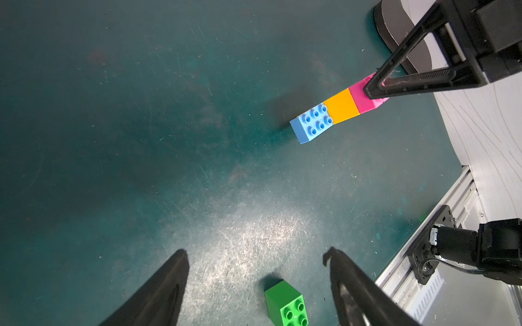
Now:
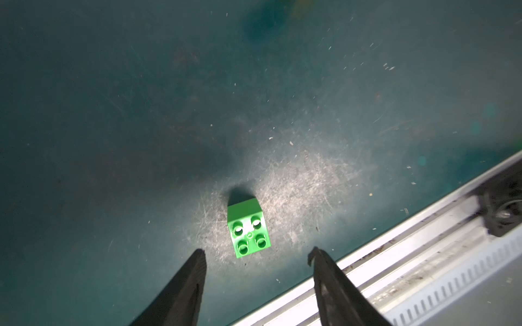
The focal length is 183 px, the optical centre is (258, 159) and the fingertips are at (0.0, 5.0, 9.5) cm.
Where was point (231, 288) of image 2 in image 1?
out of view
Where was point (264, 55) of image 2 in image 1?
[287, 170]
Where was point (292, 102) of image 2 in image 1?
[304, 202]
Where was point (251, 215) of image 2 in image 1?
[294, 299]
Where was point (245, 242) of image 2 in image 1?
[293, 323]
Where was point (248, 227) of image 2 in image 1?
[294, 310]
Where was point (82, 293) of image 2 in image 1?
out of view
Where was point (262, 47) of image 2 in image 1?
[286, 165]
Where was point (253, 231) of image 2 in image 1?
[298, 314]
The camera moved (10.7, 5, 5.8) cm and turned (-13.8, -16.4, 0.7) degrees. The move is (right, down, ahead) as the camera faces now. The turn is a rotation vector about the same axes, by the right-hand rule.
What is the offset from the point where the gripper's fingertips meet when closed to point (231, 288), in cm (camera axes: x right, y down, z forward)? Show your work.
Same point in image 1: out of view, so can't triangulate
Estimated depth ≈ 19.2 cm
Right of the camera ≈ -2.9 cm
Down from the camera ≈ 12.8 cm
From the fingertips = (right, down, depth) - fingertips = (-2.9, 12.8, 19.2) - (0.0, 5.0, 9.5) = (-2.9, 7.8, 9.7) cm
Is that point where the fingertips would close? no
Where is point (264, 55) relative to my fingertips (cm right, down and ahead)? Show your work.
Same point in image 1: (287, 170)
Lens distortion: small
Without the rotation = (287, 170) rotated by (13.8, 16.4, -0.7) degrees = (346, 123)
Parallax in x = 346 - 264 = 82 px
Pixels from centre = 346 - 258 = 88 px
Depth = (focal length * move right - pixels from centre * move ahead) / parallax = (183 * 10.7 - 88 * 5.8) / 82 = (1958.1 - 510.4) / 82 = 1447.7 / 82 = 17.7 cm
Right of the camera ≈ 0.6 cm
Down from the camera ≈ -9.4 cm
From the fingertips = (right, down, depth) - fingertips = (0.6, -9.4, 17.7) - (0.0, 5.0, 9.5) = (0.6, -14.4, 8.2) cm
Is that point where the fingertips would close? no
